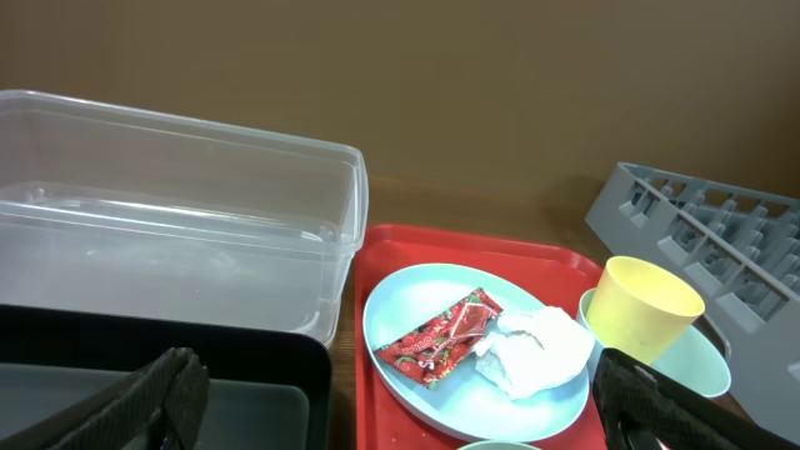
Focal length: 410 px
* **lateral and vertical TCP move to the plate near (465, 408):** Right by 47 mm / down by 172 mm.
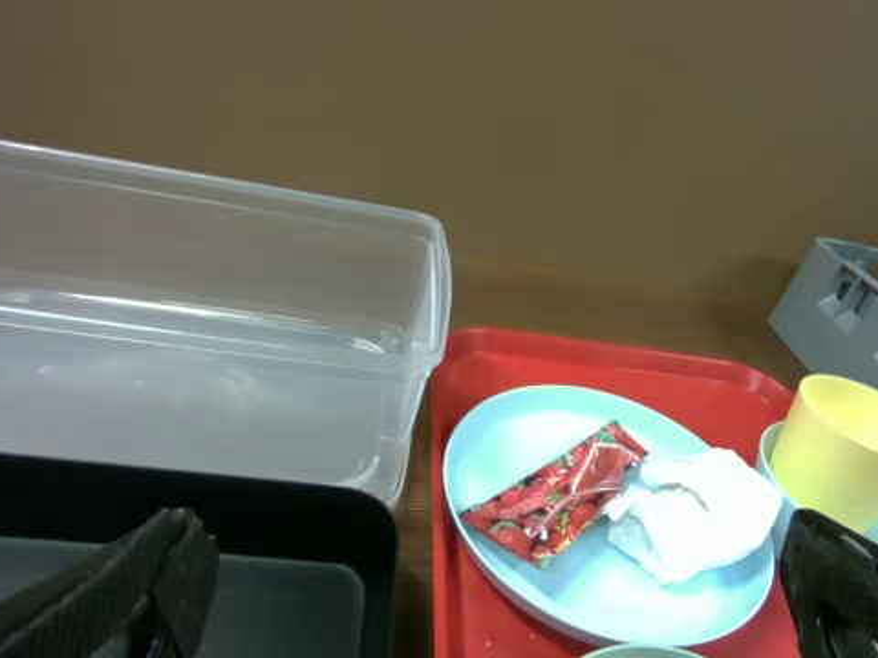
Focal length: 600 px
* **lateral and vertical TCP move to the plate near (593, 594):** Right by 47 mm / down by 172 mm.
